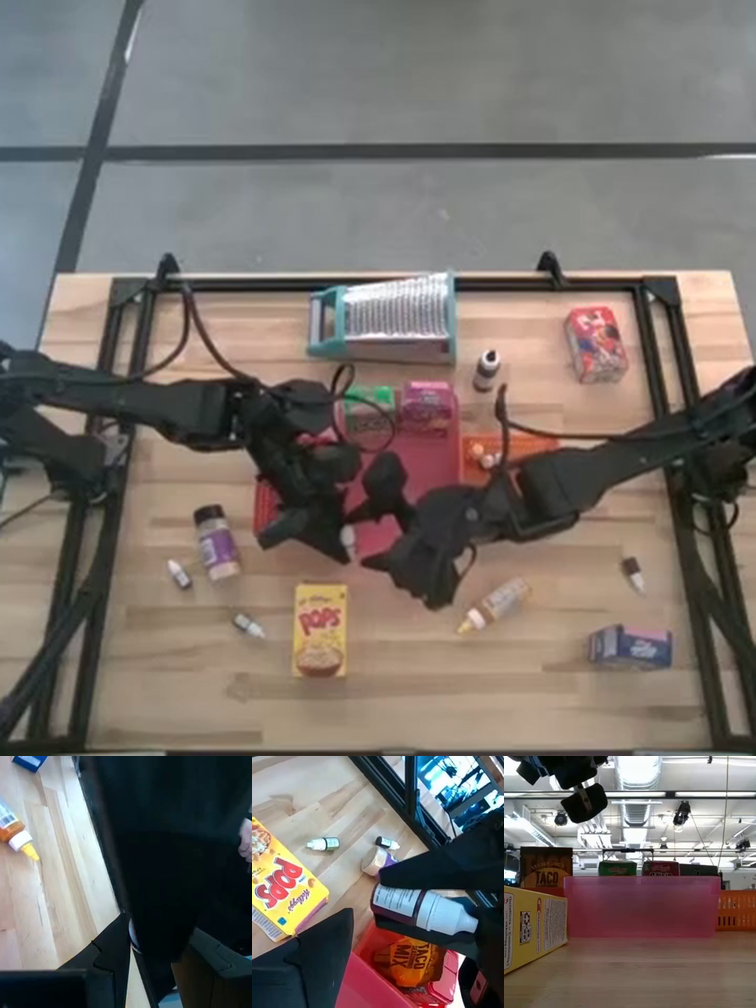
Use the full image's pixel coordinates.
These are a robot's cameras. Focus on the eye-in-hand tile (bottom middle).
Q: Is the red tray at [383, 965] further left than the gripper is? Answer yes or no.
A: Yes
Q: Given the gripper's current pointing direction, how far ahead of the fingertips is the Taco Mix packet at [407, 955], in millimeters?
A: 147 mm
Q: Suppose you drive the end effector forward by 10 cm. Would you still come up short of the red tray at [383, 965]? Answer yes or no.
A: Yes
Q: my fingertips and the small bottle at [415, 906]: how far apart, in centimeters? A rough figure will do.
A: 1 cm
